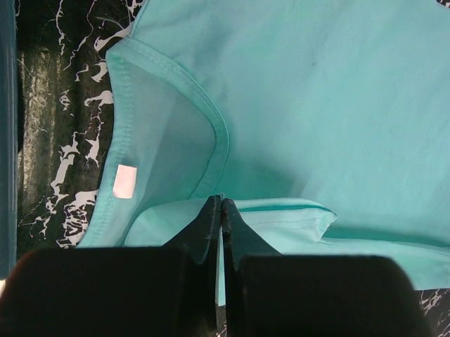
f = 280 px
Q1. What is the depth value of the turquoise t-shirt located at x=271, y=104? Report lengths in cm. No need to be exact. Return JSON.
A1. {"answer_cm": 24}

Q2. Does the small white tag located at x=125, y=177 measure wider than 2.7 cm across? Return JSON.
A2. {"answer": false}

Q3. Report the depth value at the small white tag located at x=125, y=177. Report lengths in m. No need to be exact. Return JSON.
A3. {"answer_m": 0.21}

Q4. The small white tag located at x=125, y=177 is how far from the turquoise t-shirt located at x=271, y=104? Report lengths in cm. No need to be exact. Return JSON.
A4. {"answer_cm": 14}

